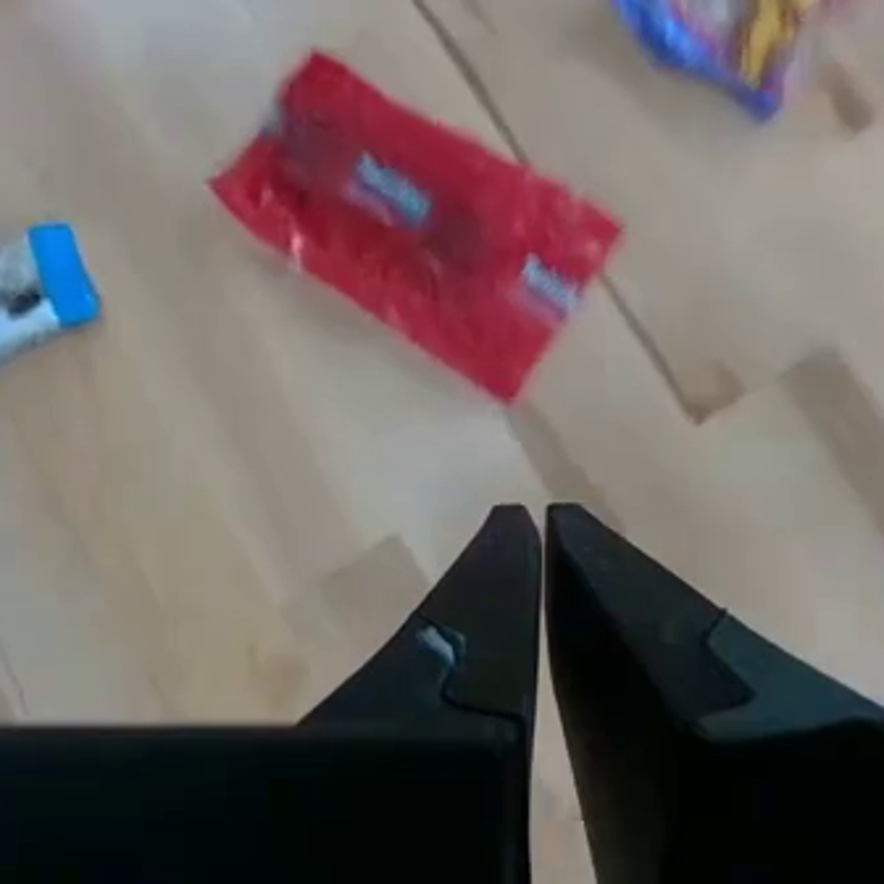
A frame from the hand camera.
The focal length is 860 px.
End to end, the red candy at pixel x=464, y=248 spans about 0.108 meters.
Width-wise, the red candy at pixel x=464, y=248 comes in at 0.056 meters.
